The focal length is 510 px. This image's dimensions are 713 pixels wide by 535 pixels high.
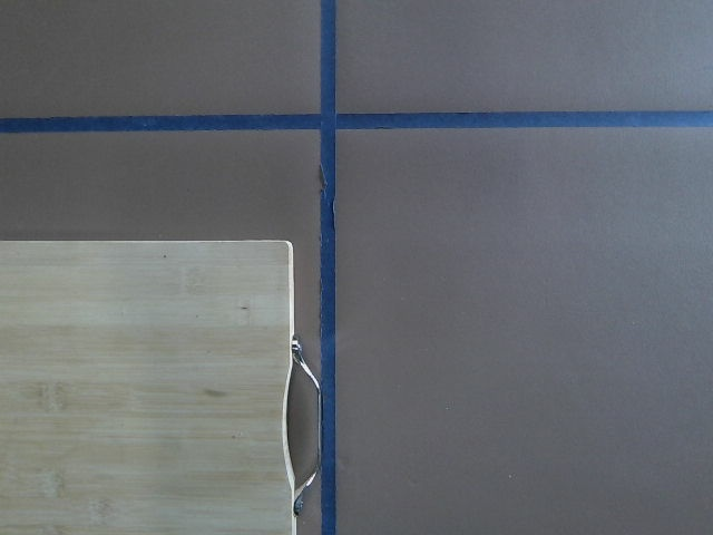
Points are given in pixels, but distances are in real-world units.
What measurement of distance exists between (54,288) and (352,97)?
0.232 m

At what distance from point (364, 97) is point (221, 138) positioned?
0.100m

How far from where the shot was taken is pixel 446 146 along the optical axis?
342 millimetres

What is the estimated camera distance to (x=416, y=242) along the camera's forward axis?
34.4 cm

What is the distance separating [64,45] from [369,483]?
36.1 centimetres

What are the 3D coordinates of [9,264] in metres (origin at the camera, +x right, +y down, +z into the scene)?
(-0.228, -0.001, 0.336)

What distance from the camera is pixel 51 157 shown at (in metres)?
0.348

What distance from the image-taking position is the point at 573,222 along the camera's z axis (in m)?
0.341

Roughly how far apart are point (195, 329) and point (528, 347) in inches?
8.67

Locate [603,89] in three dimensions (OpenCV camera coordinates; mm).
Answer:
(161, -116, 339)

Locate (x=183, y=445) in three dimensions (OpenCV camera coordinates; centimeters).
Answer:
(-11.4, 11.7, 33.6)

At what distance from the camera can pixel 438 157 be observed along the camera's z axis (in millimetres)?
342

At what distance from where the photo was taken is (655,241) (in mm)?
340

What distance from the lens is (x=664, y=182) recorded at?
1.113 feet

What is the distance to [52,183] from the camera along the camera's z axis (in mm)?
349

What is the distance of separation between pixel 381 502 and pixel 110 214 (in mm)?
267

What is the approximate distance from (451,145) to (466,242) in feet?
0.213

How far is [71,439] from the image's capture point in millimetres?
337
